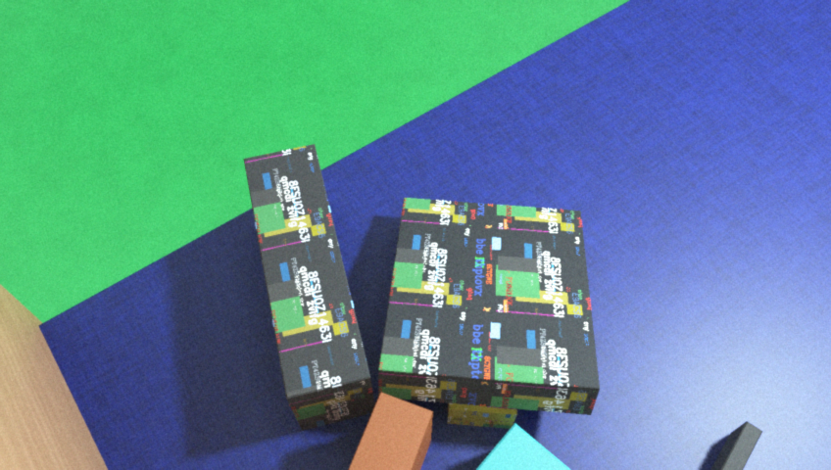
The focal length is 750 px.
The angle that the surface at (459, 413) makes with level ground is 88 degrees.
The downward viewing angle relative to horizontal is 60 degrees.
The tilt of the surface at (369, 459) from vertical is 90 degrees.
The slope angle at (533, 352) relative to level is 16 degrees.
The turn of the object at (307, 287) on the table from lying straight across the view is 75 degrees.
